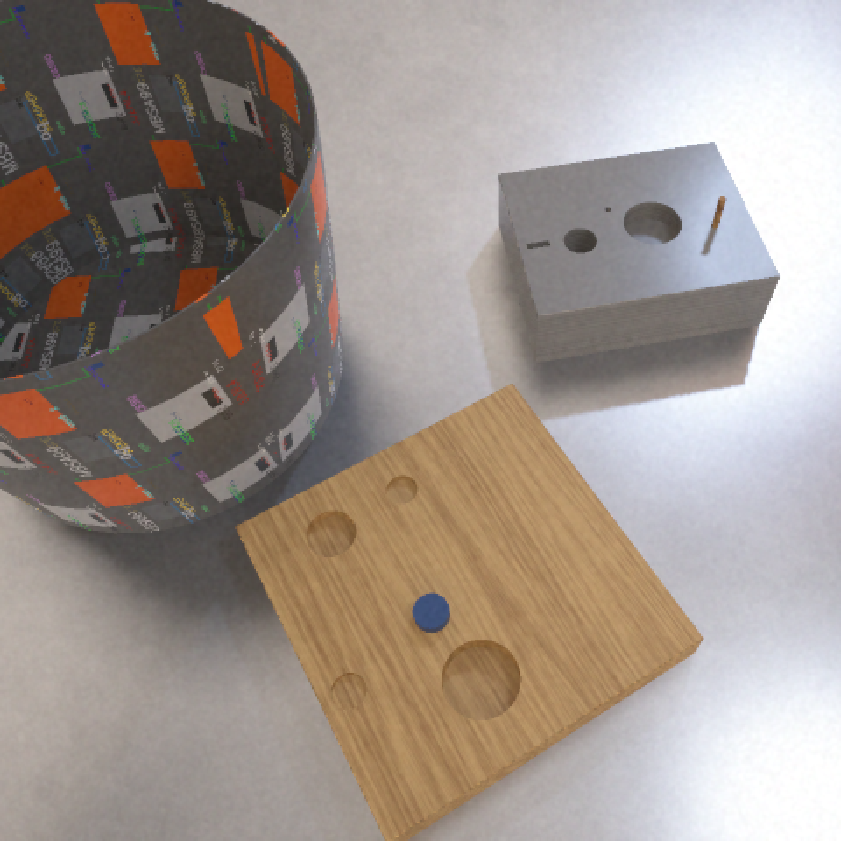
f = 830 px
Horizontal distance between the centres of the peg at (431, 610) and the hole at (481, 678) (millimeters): 38
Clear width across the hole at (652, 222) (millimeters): 35
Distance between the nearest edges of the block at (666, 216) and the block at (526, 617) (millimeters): 34
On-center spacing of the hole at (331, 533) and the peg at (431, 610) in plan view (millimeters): 68
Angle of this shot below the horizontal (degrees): 58
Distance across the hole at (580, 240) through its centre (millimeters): 20
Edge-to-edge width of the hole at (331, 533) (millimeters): 26
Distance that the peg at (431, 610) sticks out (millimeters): 7
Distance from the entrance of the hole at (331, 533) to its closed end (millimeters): 7
